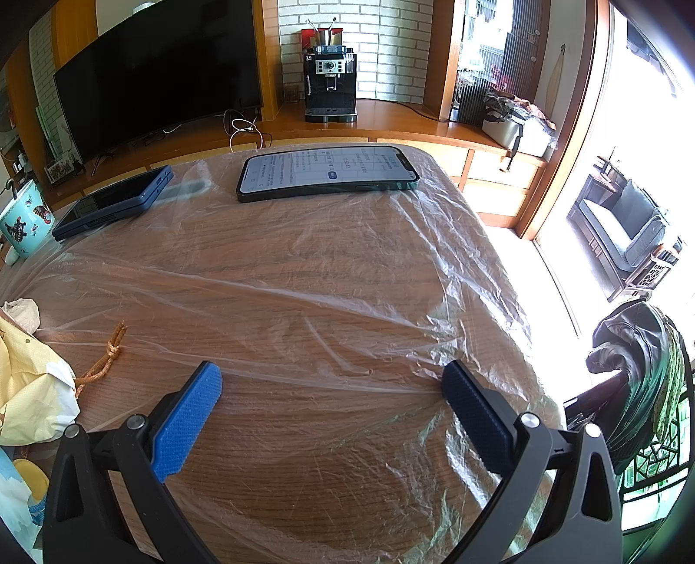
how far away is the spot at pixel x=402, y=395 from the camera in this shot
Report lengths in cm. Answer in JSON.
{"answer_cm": 11}
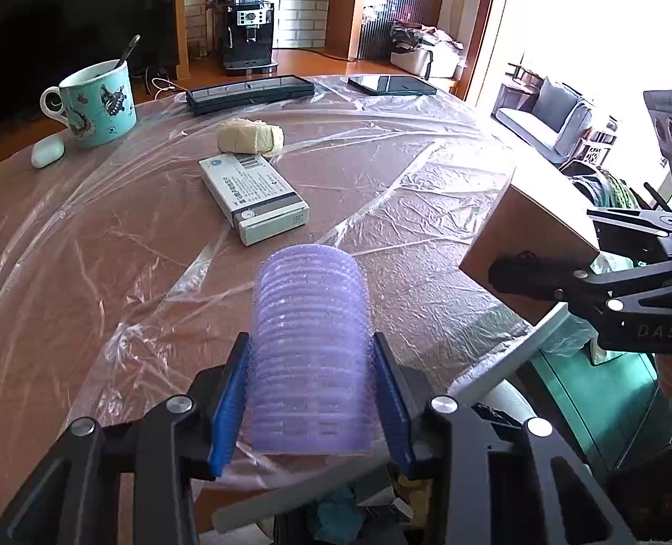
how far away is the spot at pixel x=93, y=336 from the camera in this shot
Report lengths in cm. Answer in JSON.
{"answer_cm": 15}
